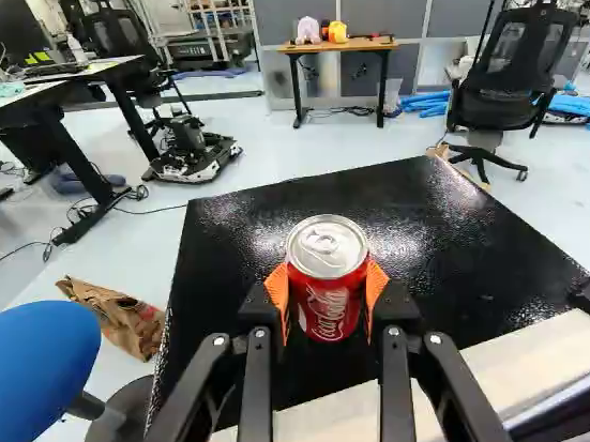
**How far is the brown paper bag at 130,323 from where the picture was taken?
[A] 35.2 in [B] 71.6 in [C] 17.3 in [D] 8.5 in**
A

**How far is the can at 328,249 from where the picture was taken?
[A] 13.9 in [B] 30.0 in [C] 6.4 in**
C

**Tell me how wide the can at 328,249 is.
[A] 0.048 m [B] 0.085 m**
A

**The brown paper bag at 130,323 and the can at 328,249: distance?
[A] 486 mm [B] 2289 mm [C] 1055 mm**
C

